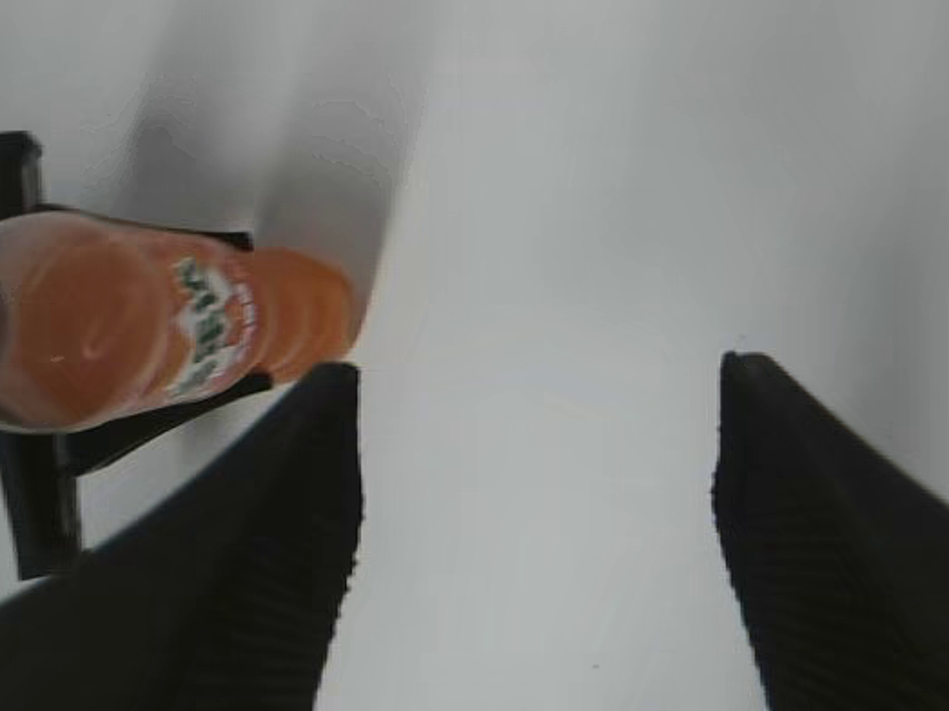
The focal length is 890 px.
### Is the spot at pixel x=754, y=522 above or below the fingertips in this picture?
In the picture, the spot at pixel x=754, y=522 is below the fingertips.

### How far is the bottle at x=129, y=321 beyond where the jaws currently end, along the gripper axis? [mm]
105 millimeters more.

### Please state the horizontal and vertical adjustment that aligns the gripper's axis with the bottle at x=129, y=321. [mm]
It's 104 millimeters left and 41 millimeters down.

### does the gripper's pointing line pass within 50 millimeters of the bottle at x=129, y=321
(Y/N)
N.

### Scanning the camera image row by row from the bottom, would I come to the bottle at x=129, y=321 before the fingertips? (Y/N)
N.

